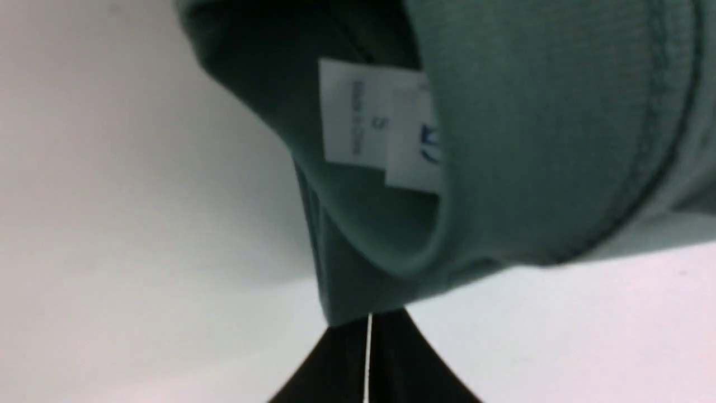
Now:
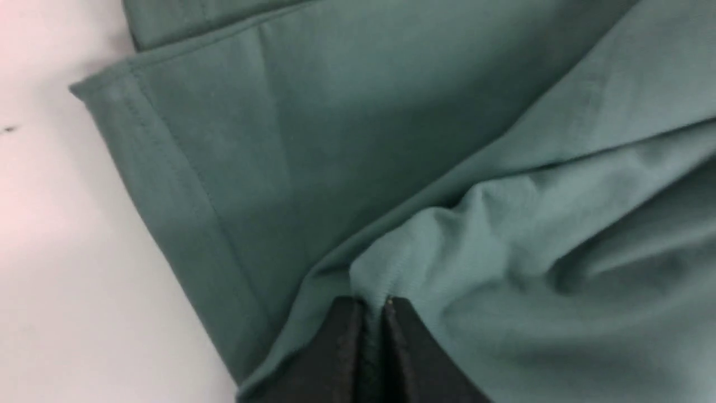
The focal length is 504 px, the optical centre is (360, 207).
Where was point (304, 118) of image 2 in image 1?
out of view
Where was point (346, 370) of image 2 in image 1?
on the gripper
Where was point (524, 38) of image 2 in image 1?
out of view
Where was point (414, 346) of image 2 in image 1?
on the gripper
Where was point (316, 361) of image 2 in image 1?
on the gripper
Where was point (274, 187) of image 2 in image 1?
out of view
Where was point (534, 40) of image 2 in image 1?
out of view
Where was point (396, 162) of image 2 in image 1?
out of view
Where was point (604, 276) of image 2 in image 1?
out of view
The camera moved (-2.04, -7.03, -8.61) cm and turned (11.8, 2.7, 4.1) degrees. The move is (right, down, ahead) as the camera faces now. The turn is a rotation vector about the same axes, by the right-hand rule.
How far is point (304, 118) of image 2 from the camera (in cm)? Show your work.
In image 1: out of view, so can't triangulate
Depth ≈ 16.8 cm
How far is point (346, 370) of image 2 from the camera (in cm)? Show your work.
In image 1: it moves with the camera, so can't triangulate
Depth ≈ 8.3 cm
